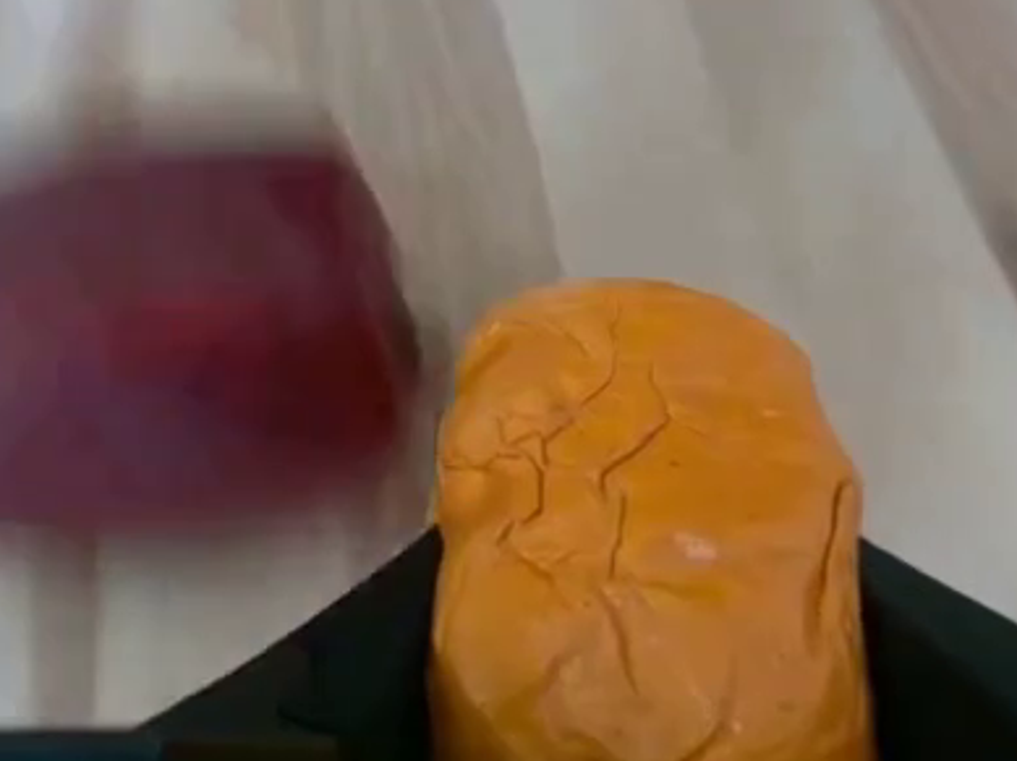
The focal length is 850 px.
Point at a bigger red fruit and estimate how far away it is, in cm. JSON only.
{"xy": [126, 370], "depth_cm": 10.8}
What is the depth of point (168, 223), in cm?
11.3
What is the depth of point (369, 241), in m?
0.123
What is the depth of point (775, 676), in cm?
7.1
